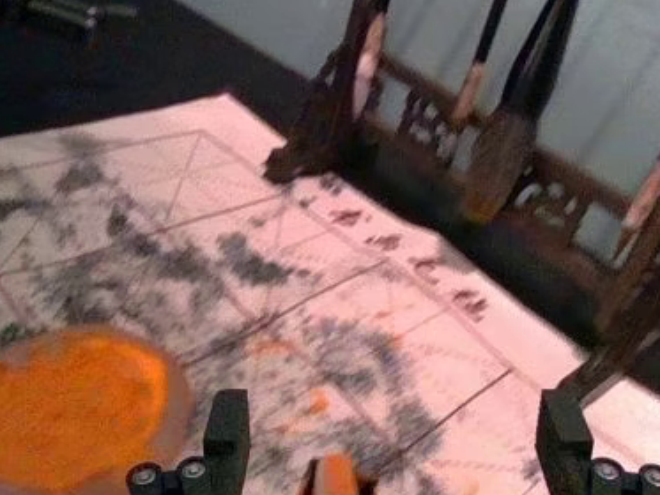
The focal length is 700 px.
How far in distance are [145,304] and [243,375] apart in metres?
0.070

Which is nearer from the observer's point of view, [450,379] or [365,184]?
[450,379]

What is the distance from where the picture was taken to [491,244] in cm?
48.3

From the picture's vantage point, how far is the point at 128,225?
42.9cm

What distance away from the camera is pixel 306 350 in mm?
366

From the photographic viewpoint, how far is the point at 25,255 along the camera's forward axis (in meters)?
0.387

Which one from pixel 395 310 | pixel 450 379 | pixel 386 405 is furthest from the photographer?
pixel 395 310

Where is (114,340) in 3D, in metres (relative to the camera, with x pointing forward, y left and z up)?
(0.327, 0.098, -0.042)

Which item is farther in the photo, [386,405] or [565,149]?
[565,149]

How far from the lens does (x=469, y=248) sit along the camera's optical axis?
0.476m

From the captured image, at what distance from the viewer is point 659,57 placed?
17.33 inches

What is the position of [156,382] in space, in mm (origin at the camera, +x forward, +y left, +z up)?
(313, 75, -59)

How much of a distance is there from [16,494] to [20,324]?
11.4 centimetres

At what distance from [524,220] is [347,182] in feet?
0.529

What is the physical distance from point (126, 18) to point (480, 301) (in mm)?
273

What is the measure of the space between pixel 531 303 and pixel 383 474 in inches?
6.82

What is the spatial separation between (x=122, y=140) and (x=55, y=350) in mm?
231

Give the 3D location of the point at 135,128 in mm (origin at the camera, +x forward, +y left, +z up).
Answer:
(525, 146, 90)

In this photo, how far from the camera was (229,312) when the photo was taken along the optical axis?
0.384 meters

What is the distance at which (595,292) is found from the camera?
0.373 metres

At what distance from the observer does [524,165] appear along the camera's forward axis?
1.248 feet

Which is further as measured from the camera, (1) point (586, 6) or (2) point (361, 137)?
(2) point (361, 137)

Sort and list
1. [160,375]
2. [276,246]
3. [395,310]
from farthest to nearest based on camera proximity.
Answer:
[276,246]
[395,310]
[160,375]
